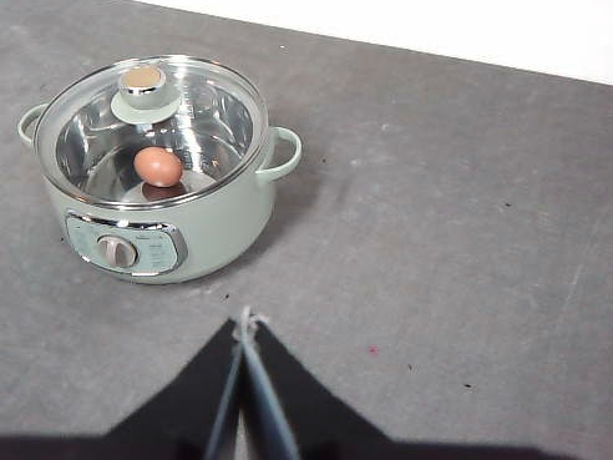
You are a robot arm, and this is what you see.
To bring the pot located at (171, 111) to the horizontal middle of the image, push it to the right.
Looking at the image, the knob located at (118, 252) is positioned relative to the pot located at (171, 111) in this vertical direction: down.
The vertical direction in the picture that takes the egg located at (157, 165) to the knob is down.
Answer: to be horizontally centred in the photo, the egg moves right.
Sliding the knob over to the lid would move it in the image in this vertical direction: up.
